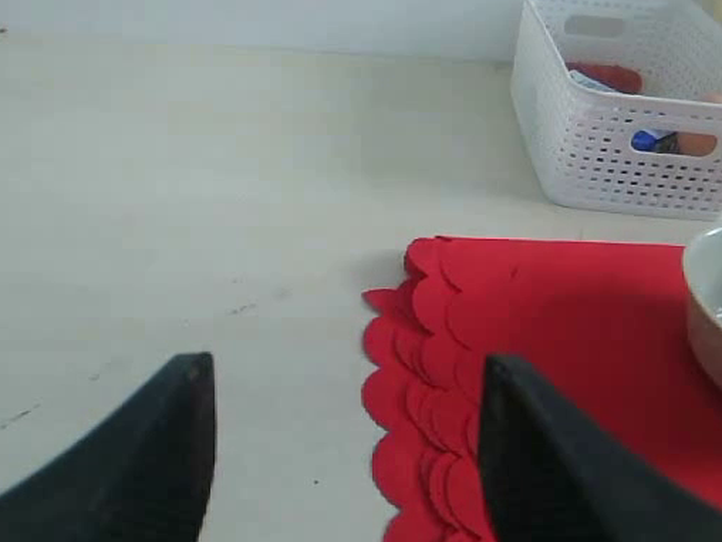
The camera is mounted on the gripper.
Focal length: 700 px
Q: if the hand moves 38 centimeters straight ahead, does it still fall short of the red cloth seen at 591,312
Reply YES or NO.
A: NO
Q: Please say whether the red cloth seen at 591,312 lies to the right of the robot's hand. Reply YES or NO.
A: YES
